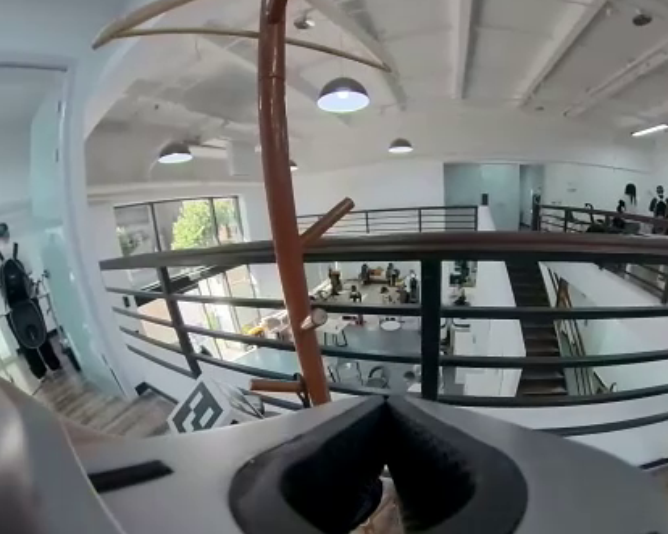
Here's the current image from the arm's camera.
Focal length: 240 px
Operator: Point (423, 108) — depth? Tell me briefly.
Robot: 5.12 m, roughly.
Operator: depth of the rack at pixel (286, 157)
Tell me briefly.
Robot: About 0.27 m from the camera.
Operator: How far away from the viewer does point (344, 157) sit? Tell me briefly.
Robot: 6.34 m from the camera.
